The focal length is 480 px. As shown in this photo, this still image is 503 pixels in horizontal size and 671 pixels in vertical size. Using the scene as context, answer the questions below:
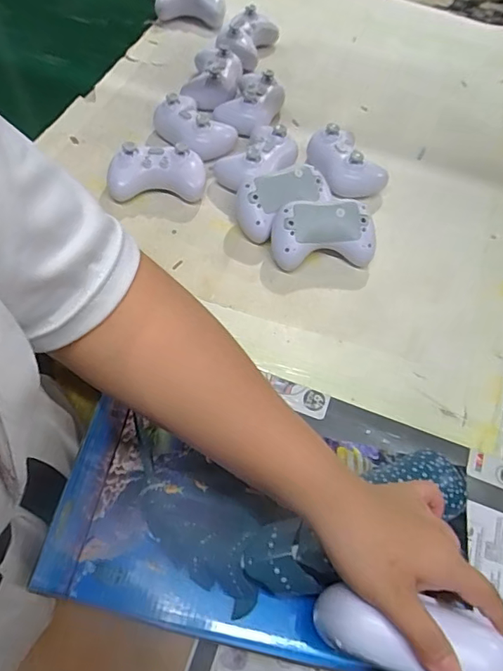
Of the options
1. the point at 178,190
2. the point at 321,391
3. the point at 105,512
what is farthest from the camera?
the point at 178,190

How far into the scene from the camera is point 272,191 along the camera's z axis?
0.559 m

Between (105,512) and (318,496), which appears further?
(105,512)

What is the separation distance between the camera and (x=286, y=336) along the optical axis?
48.8 centimetres

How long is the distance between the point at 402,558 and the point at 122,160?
490 millimetres

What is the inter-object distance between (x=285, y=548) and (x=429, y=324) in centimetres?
29.4

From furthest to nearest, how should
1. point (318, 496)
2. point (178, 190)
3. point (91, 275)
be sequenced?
1. point (178, 190)
2. point (318, 496)
3. point (91, 275)

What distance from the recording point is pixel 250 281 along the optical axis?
526mm

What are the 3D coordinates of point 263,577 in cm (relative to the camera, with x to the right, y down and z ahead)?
(0.8, 15.4, 31.4)

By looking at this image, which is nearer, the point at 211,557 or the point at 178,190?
the point at 211,557

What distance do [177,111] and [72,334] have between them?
0.458 meters

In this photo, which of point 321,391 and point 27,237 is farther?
point 321,391

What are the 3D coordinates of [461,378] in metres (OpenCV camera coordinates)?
(0.204, 0.041, 0.479)

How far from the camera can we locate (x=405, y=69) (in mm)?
786

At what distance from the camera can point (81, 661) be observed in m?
0.344

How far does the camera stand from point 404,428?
44.6cm

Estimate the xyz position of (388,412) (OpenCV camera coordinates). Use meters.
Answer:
(0.127, 0.071, 0.453)

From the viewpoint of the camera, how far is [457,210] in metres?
0.627

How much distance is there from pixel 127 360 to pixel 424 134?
616 mm

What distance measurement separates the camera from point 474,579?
0.921 feet

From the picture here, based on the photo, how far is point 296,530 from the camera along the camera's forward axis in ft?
1.078

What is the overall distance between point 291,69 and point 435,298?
1.657ft

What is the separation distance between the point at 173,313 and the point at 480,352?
36.2cm
